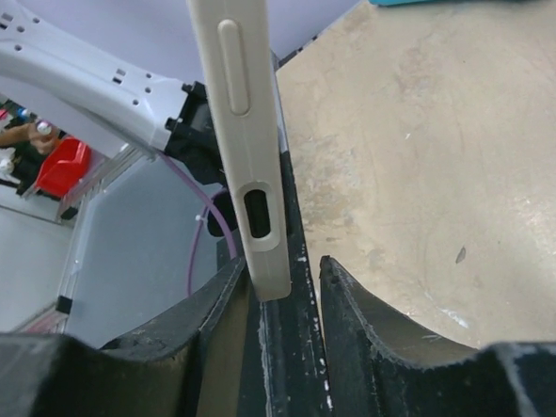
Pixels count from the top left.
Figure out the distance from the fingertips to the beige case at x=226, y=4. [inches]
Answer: 4.2 in away.
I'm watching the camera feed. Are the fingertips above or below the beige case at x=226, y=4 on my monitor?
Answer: In the shot, the fingertips are below the beige case at x=226, y=4.
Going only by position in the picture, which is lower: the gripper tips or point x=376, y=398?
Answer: Point x=376, y=398 is lower in the picture.
